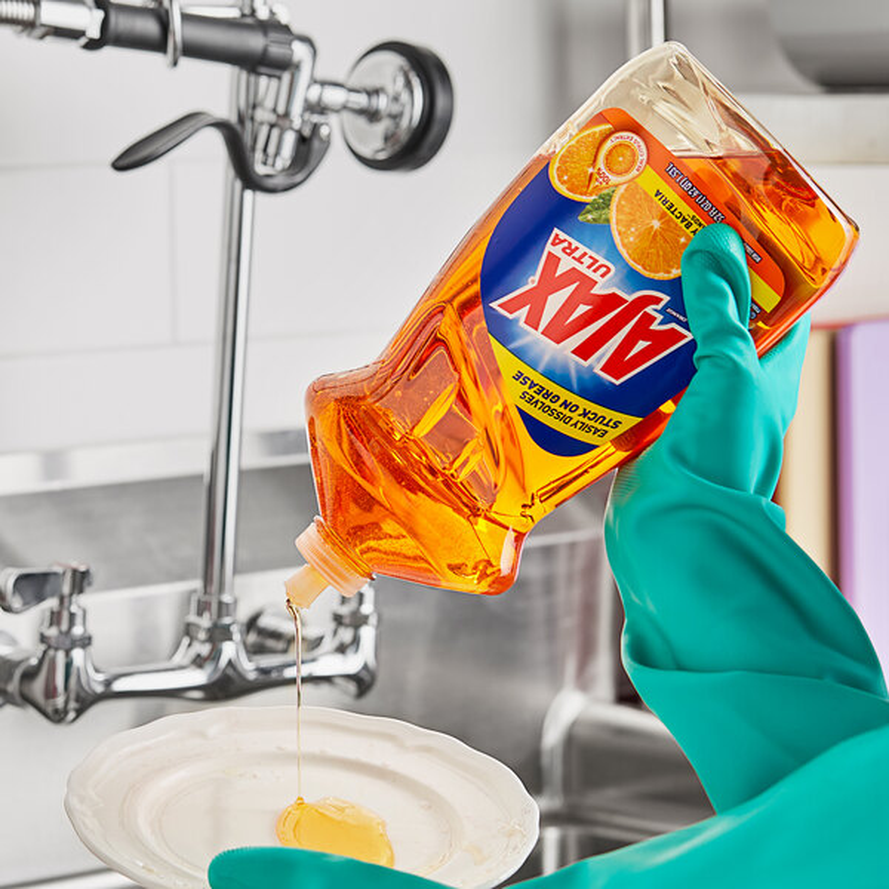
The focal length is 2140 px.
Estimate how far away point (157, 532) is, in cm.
132.0
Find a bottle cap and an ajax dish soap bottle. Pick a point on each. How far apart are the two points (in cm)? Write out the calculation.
Bottle cap: at (320, 571), depth ≈ 93.3 cm
Ajax dish soap bottle: at (554, 332), depth ≈ 92.1 cm
Gap across the image ≈ 14.5 cm
Depth gap = 93.3 - 92.1 = 1.2 cm
Total distance = sqrt(gap across the image^2 + depth gap^2) = sqrt(14.5^2 + 1.2^2) = 14.5 cm
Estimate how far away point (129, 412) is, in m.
1.319
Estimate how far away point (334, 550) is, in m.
0.937
